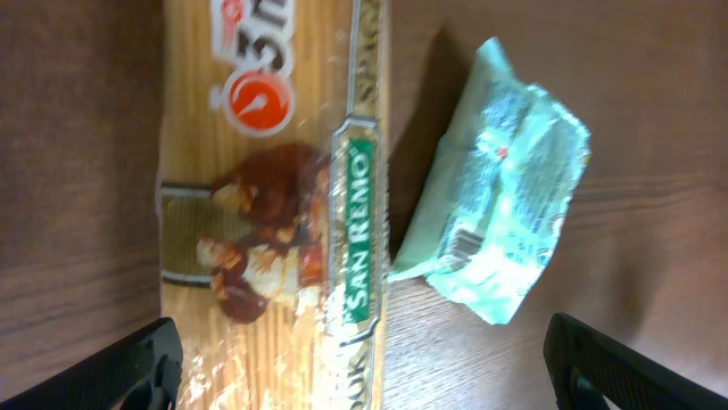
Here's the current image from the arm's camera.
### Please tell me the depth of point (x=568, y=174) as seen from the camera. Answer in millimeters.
It's roughly 194 millimeters from the lens.

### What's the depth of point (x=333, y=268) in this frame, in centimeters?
The depth is 13.1 centimeters.

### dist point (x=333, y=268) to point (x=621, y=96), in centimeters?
Best guess: 28.1 centimeters.

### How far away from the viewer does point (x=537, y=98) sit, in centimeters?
Maybe 18.2 centimeters.

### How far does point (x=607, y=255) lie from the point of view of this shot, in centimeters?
It's 28.7 centimeters away.

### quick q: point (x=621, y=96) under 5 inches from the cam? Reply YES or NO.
NO.

